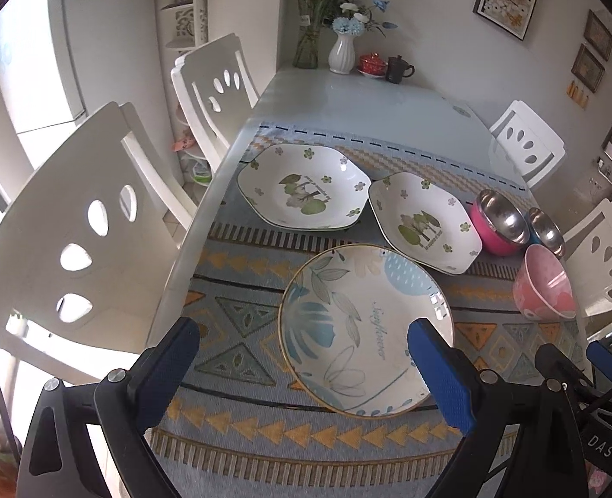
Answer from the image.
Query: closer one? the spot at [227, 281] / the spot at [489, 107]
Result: The spot at [227, 281].
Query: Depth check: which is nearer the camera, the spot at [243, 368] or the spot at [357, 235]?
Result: The spot at [243, 368].
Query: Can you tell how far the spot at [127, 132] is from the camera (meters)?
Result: 0.294 metres.
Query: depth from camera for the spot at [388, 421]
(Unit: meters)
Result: 0.230 metres.
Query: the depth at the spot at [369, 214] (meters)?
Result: 0.395 metres.
